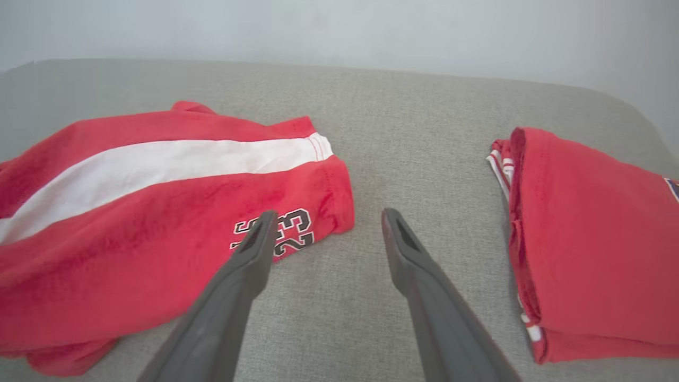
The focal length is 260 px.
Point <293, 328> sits 19 cm from the camera.
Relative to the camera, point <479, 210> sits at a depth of 22 cm.
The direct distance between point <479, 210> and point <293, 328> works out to 18 cm.
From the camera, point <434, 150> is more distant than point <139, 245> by 7 cm.
